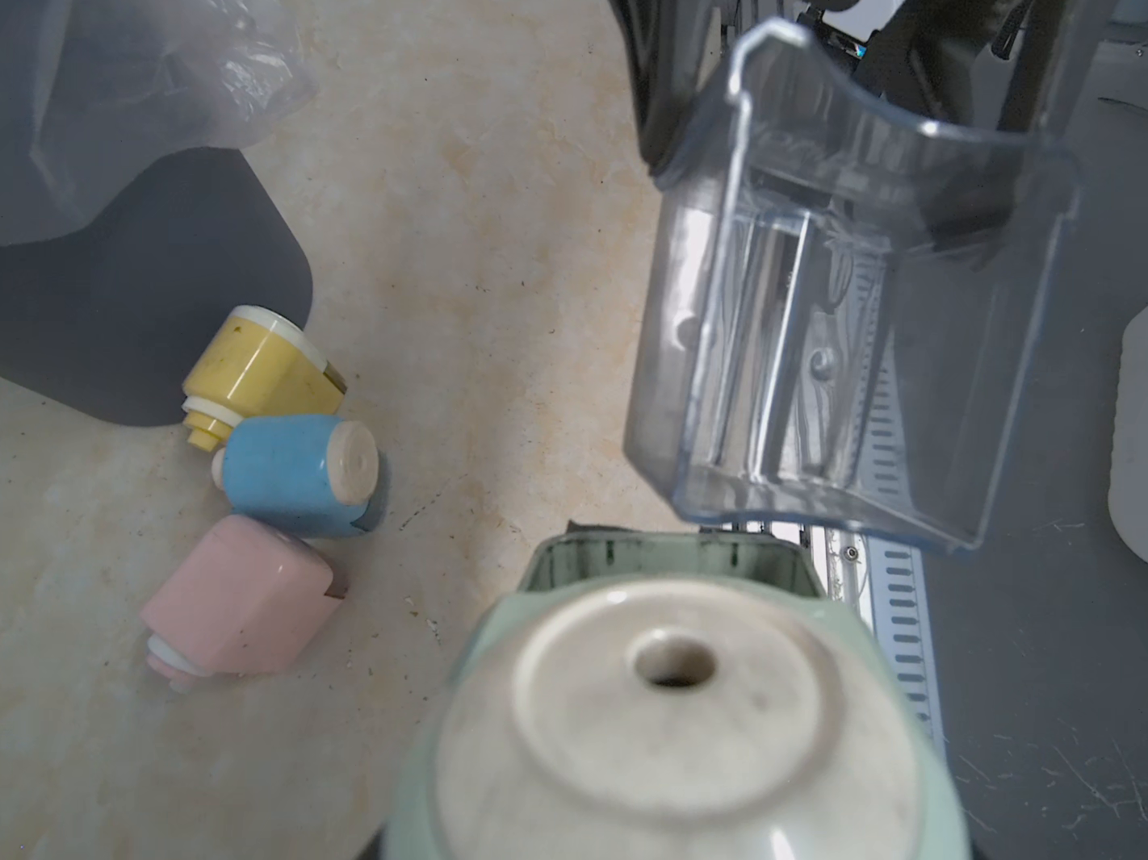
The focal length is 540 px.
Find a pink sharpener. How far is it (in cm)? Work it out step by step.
Location: (237, 611)
Edges: (180, 566), (292, 660)
Size in the image = √((292 − 180)² + (660 − 566)²) = 146 px
Actual size ≈ 8.0 cm
Distance = focal length × actual size / size in the image = 540 × 8.0 / 146 = 29.6 cm
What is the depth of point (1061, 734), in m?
0.348
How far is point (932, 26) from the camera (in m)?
0.123
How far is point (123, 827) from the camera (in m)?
0.300
